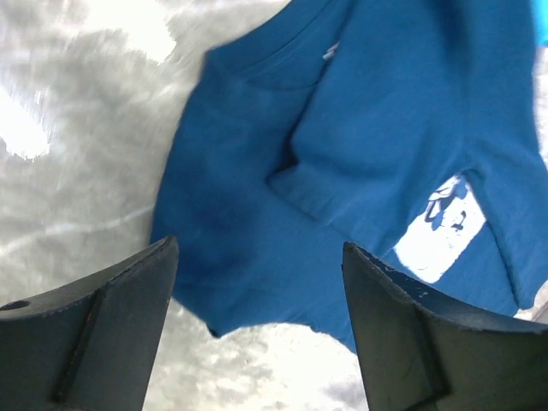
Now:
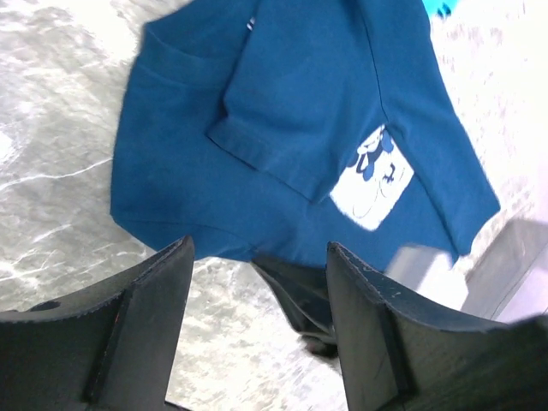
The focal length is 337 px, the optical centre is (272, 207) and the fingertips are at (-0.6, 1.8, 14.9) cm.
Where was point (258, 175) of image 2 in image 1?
[320, 228]
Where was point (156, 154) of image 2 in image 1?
[207, 205]
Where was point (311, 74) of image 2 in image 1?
[391, 111]
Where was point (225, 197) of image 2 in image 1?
[281, 255]
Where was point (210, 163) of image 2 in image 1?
[268, 215]
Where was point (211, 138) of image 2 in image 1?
[273, 187]
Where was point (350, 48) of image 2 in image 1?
[440, 81]
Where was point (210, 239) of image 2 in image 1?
[259, 304]
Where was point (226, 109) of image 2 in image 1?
[293, 153]
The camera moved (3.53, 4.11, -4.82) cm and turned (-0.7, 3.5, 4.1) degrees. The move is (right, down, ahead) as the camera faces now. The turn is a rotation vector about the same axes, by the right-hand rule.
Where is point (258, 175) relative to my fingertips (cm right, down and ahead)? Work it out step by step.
Same point in image 1: (320, 228)
Lens distortion: small
Without the rotation = (320, 228) rotated by (0.7, -3.5, -4.1) degrees = (300, 221)
Parallax in y = 221 - 175 = 46 px
Pixels from centre = 221 - 207 = 14 px
Depth = (focal length * move down - pixels from centre * move ahead) / parallax = (337 * 4.11 - 14 * (-4.82)) / 46 = (1385.07 - (-67.48)) / 46 = 1452.55 / 46 = 31.6 cm
Right of the camera = (x - centre x) * depth / focal length = (258 - 272) * 31.6 / 337 = -1.3 cm
Down from the camera = (y - centre y) * depth / focal length = (175 - 207) * 31.6 / 337 = -3.0 cm
Offset = (right, down, depth) - fingertips = (-1.3, -3.0, 31.6) - (-0.6, 1.8, 14.9) = (-0.7, -4.8, 16.7) cm
Between the fingers? no
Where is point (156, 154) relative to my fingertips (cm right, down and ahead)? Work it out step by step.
Same point in image 1: (207, 205)
Lens distortion: small
Without the rotation = (207, 205) rotated by (0.7, -3.5, -4.1) degrees = (185, 206)
Parallax in y = 206 - 154 = 52 px
Pixels from centre = 206 - 207 = -1 px
Depth = (focal length * move down - pixels from centre * move ahead) / parallax = (337 * 4.11 - (-1) * (-4.82)) / 52 = (1385.07 - 4.82) / 52 = 1380.25 / 52 = 26.5 cm
Right of the camera = (x - centre x) * depth / focal length = (156 - 272) * 26.5 / 337 = -9.1 cm
Down from the camera = (y - centre y) * depth / focal length = (154 - 207) * 26.5 / 337 = -4.2 cm
Offset = (right, down, depth) - fingertips = (-9.1, -4.2, 26.5) - (-0.6, 1.8, 14.9) = (-8.5, -6.0, 11.6) cm
Between the fingers? no
